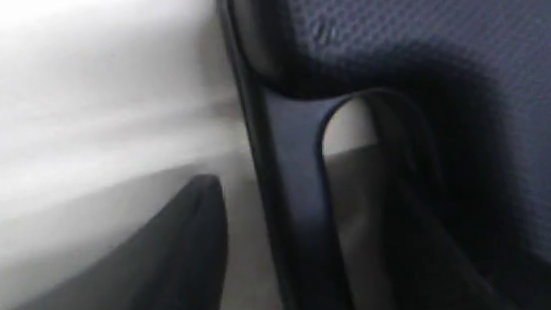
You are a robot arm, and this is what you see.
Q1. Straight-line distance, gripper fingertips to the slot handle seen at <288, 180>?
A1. ~2.1 centimeters

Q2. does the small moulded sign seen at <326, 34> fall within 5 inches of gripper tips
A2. yep

